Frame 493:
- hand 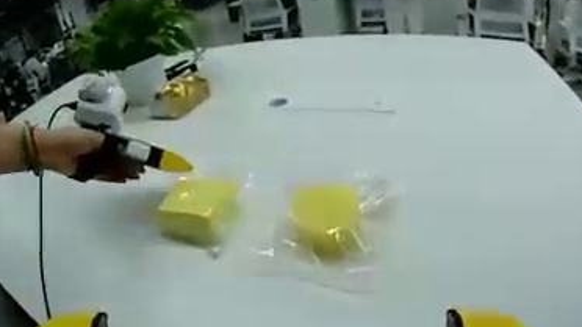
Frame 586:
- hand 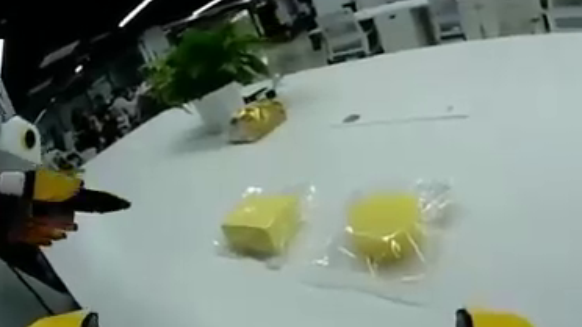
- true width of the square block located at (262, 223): 10 cm
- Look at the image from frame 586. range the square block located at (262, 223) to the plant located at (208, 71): 64 cm
